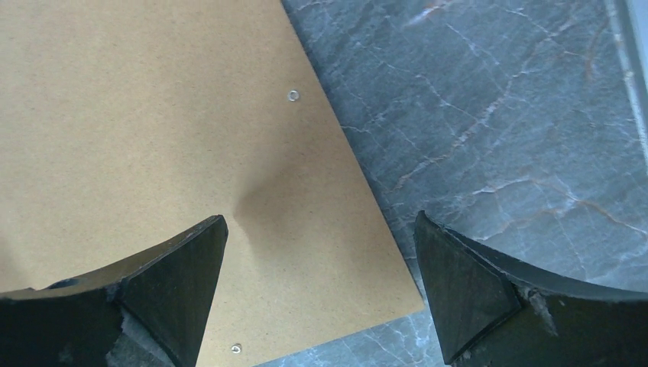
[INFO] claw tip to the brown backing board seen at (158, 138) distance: 9 centimetres
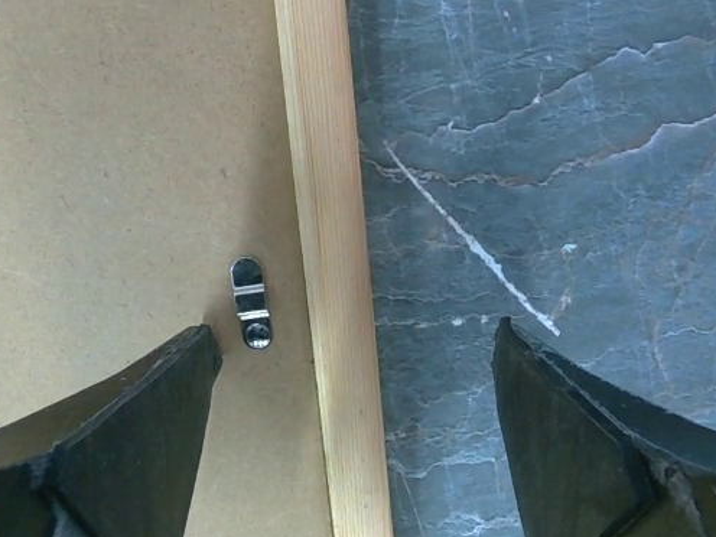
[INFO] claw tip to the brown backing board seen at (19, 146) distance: 9 centimetres
